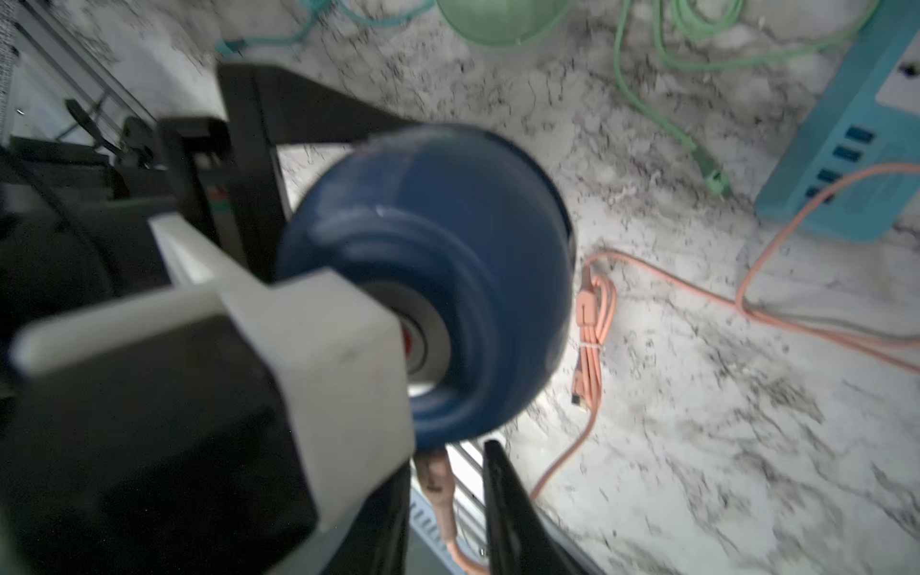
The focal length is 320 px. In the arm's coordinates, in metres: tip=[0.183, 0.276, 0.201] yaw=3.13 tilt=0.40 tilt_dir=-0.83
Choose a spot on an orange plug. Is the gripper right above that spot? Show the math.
Orange plug: at (435, 477)
Where the gripper would land: (450, 462)
Offset right in the picture ≈ -0.004 m
Offset up in the picture ≈ -0.004 m
Picture right, in the arm's axes = (cos(yaw), sin(yaw)) = (cos(3.13), sin(3.13)) = (-1.000, 0.012)
Picture up, in the arm's axes = (-sin(yaw), cos(yaw)) = (-0.012, -1.000)
Move = offset right · picture right + offset up · picture up = -0.004 · (-1.000, 0.012) + (-0.004) · (-0.012, -1.000) = (0.004, 0.004) m
Target = tip + move = (0.183, 0.276) + (0.004, 0.004) = (0.187, 0.280) m
Distance to move = √(0.004² + 0.004²) = 0.006 m
Lined up (within 0.02 m)? 0.006 < 0.02, so yes
